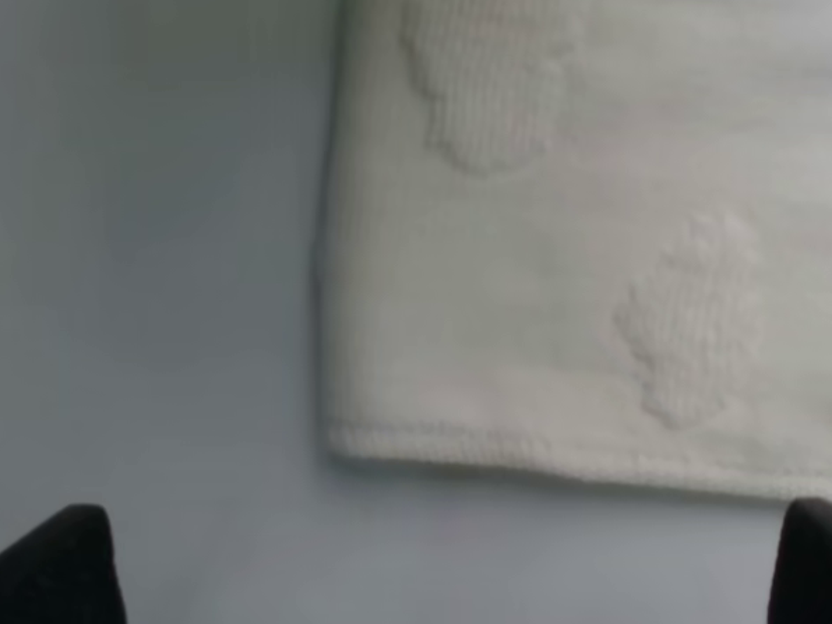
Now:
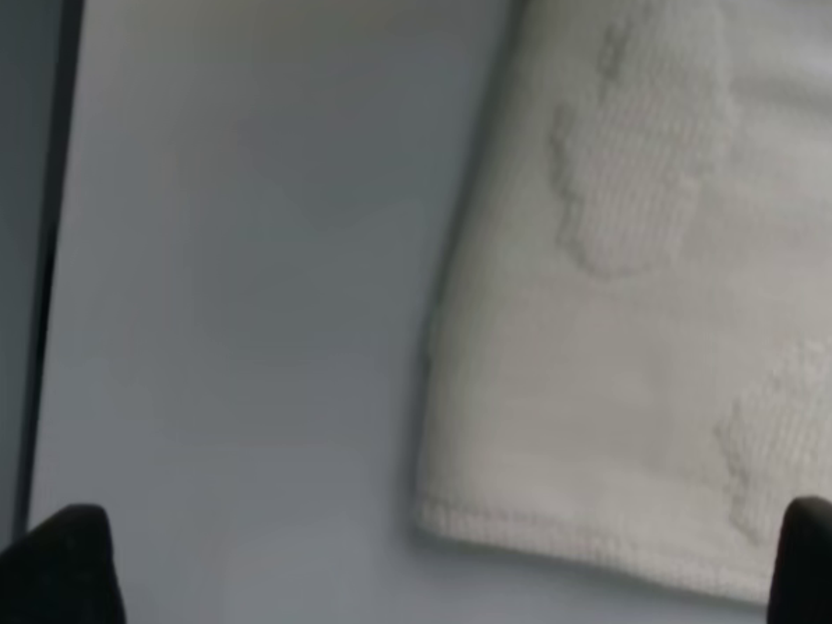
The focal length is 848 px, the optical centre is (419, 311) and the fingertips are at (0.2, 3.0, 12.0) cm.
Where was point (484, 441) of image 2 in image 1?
[379, 356]
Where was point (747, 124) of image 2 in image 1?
out of view
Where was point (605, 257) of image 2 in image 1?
[476, 154]
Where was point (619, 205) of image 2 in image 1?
[482, 99]
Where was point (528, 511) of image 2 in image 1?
[435, 421]
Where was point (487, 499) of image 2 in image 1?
[391, 413]
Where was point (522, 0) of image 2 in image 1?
out of view
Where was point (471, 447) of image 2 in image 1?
[367, 364]
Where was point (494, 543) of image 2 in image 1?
[405, 457]
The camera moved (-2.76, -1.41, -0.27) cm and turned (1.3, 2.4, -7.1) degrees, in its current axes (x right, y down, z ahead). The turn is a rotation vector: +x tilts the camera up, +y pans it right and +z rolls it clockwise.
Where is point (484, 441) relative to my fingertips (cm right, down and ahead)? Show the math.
Match in image 1: (379, 356)
Lens distortion: small
Corrected for the turn = (379, 356) rotated by (-1.3, -2.4, 7.1) degrees = (337, 368)
Disparity in x = 337 - 484 = -147 px
Pixels from centre = 337 - 419 = -82 px
Depth = (focal length · move right - pixels from centre · move ahead) / disparity = (848 · (-2.76) - (-82) · (-0.27)) / (-147) = (-2340.48 - 22.14) / (-147) = -2362.62 / (-147) = 16.1 cm
Right of the camera = (x - centre x) · depth / focal length = (484 - 419) · 16.1 / 848 = 1.2 cm
Down from the camera = (y - centre y) · depth / focal length = (441 - 311) · 16.1 / 848 = 2.5 cm
Offset = (right, down, depth) - fingertips = (1.2, 2.5, 16.1) - (0.2, 3.0, 12.0) = (1.0, -0.5, 4.1) cm
Would the fingertips close on that exact spot? no
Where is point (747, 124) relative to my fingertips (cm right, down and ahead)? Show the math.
Match in image 1: out of view, so can't triangulate
Estimated depth ≈ 15.7 cm
Right of the camera = (x - centre x) · depth / focal length = (747 - 419) · 15.7 / 848 = 6.1 cm
Down from the camera = (y - centre y) · depth / focal length = (124 - 311) · 15.7 / 848 = -3.5 cm
Offset = (right, down, depth) - fingertips = (6.1, -3.5, 15.7) - (0.2, 3.0, 12.0) = (5.9, -6.5, 3.7) cm
Would the fingertips close on that exact spot? no
